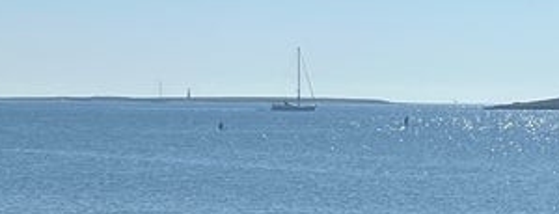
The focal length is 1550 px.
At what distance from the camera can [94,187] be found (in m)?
53.4

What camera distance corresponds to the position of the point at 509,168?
73.1 metres

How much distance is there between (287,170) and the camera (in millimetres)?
66193

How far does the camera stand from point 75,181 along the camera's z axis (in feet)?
188

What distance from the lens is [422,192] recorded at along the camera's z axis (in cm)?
5096

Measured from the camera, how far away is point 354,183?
2214 inches

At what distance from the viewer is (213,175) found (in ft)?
199
